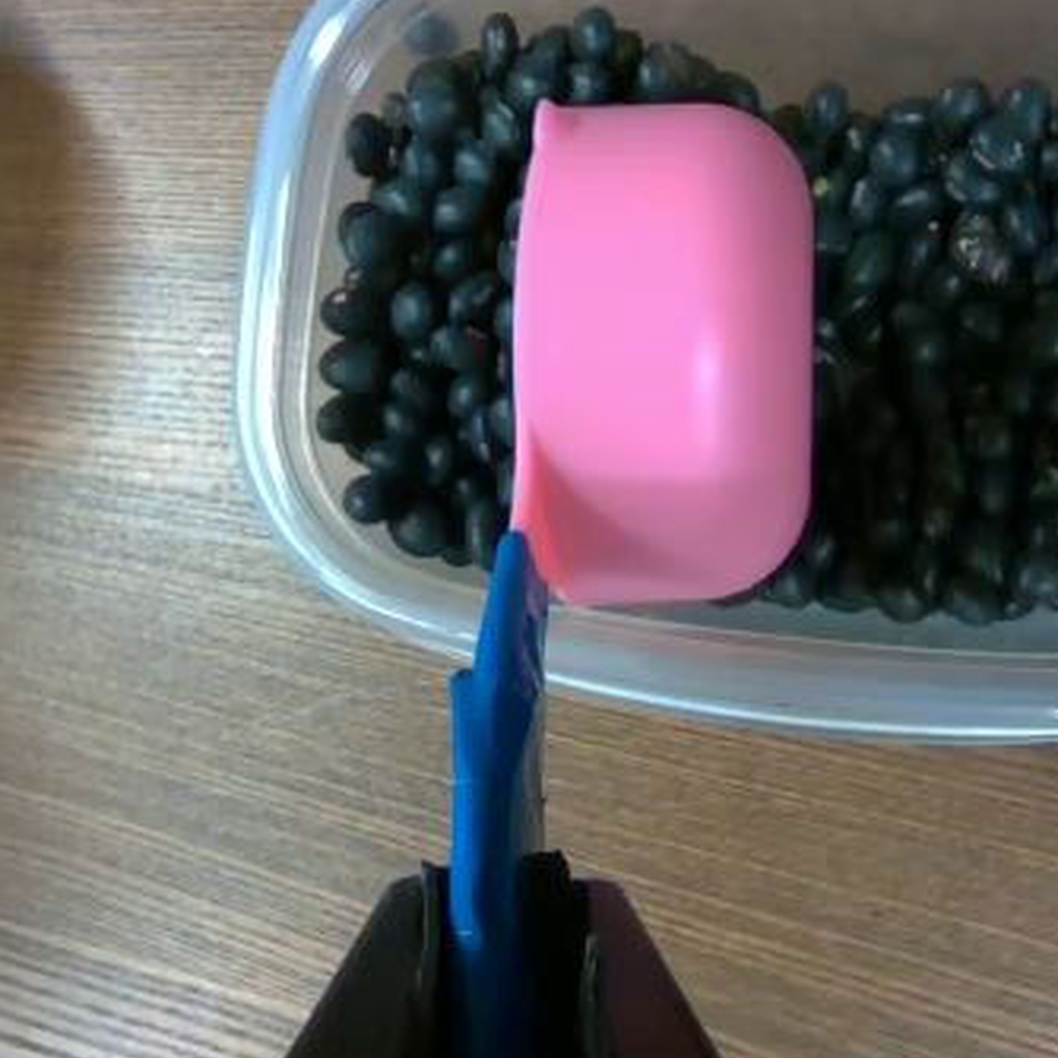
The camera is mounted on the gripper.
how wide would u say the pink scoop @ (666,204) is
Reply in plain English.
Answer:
The pink scoop @ (666,204) is roughly 3.6 cm across.
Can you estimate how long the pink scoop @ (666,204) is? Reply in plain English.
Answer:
Measured along its longest side, the pink scoop @ (666,204) is about 6.2 cm.
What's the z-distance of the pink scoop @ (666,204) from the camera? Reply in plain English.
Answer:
The pink scoop @ (666,204) appears at a camera distance of 12.3 cm.
